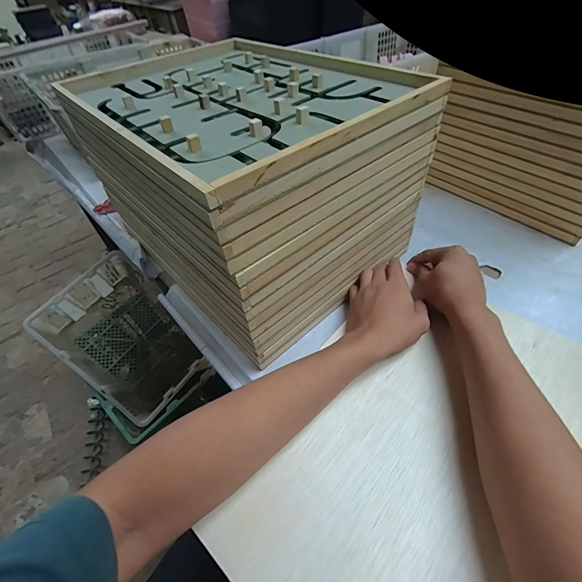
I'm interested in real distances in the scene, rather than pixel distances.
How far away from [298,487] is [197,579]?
25.5 cm

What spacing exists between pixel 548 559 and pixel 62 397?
1516 mm

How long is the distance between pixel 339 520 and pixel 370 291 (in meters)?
0.228

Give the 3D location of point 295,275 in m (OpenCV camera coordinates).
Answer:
(0.005, -0.016, 0.331)

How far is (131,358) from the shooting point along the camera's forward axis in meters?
1.195

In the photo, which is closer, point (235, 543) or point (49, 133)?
point (235, 543)

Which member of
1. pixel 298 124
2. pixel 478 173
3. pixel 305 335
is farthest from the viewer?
pixel 478 173

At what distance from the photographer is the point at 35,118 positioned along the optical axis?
94.0cm

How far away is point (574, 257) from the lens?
482 mm

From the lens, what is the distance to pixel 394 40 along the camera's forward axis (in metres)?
1.029

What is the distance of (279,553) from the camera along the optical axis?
0.839ft

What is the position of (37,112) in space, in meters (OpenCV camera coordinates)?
(-0.739, -0.520, 0.933)

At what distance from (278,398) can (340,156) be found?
0.217m

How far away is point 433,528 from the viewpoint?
259 millimetres

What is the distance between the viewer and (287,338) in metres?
0.392

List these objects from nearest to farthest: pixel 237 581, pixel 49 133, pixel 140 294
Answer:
1. pixel 237 581
2. pixel 49 133
3. pixel 140 294

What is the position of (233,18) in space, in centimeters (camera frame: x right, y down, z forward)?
(-17.3, -82.6, 97.0)

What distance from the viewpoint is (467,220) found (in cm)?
55.9

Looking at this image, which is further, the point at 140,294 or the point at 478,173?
the point at 140,294

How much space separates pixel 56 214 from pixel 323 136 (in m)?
2.599

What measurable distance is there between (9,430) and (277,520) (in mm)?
1406

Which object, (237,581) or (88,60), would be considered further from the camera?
(88,60)

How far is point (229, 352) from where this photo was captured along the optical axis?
0.420m
